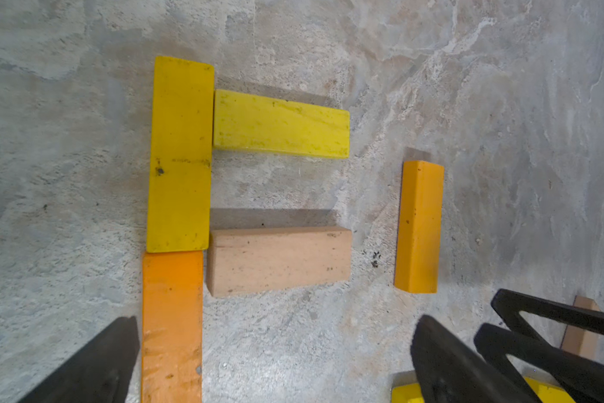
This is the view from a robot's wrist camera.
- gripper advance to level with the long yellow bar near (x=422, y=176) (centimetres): 12
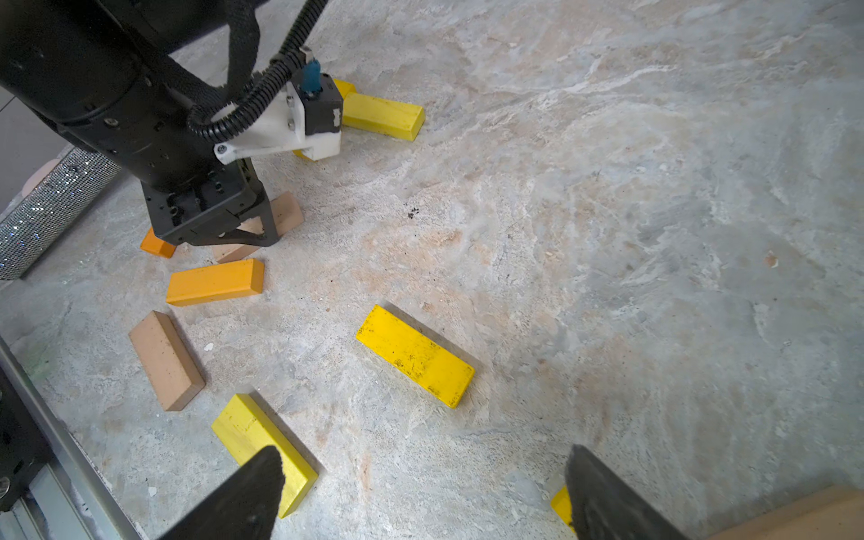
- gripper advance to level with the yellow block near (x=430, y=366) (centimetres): 11
